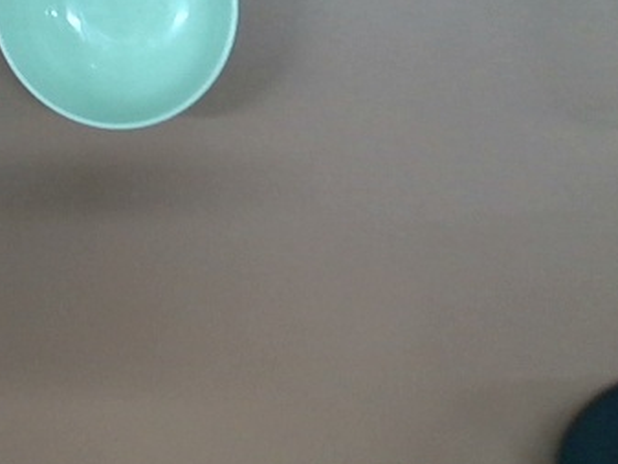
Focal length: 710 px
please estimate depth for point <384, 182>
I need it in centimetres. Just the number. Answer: 48.4
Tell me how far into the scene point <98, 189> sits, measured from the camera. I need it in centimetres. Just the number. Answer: 46.9
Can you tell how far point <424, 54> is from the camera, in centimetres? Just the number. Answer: 45.2
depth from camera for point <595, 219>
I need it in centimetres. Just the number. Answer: 50.7
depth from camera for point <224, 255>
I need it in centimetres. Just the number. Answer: 49.5
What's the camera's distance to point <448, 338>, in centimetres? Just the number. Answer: 53.6
